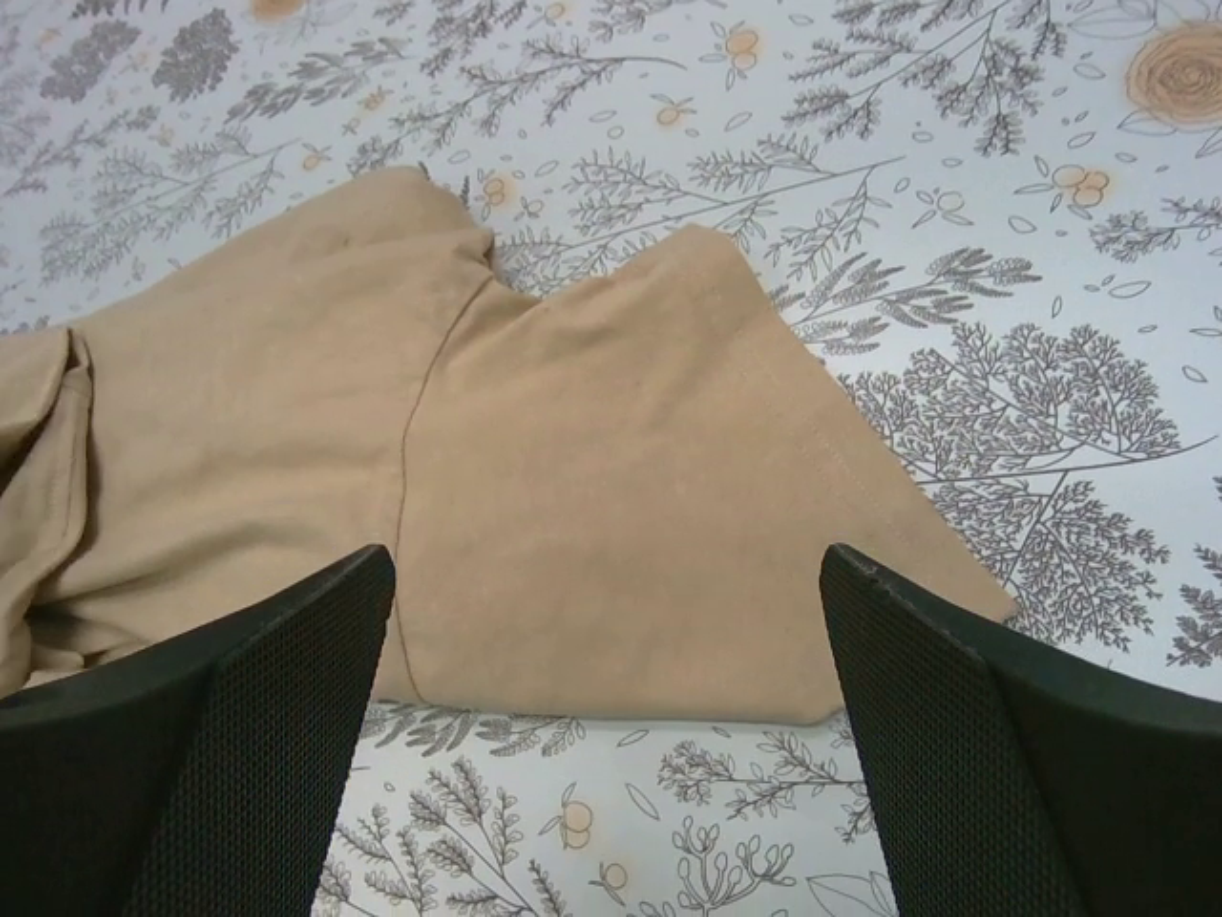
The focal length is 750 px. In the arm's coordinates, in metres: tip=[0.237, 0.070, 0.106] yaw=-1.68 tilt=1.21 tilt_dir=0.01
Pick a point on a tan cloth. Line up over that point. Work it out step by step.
Tan cloth: at (608, 476)
Going straight down, the gripper lands at: (703, 620)
Error right in the picture ≈ -0.032 m
Error up in the picture ≈ 0.051 m
Picture right, in the arm's axes = (cos(yaw), sin(yaw)) = (cos(-1.68), sin(-1.68)) = (-0.109, -0.994)
Picture up, in the arm's axes = (-sin(yaw), cos(yaw)) = (0.994, -0.109)
Move = error right × picture right + error up × picture up = -0.032 × (-0.109, -0.994) + 0.051 × (0.994, -0.109) = (0.054, 0.026) m
Goal = tip + move = (0.237, 0.070) + (0.054, 0.026) = (0.291, 0.096) m
Length of the move = √(0.054² + 0.026²) = 0.060 m
Already lined up (within 0.02 m)? 0.060 ≥ 0.02, so no
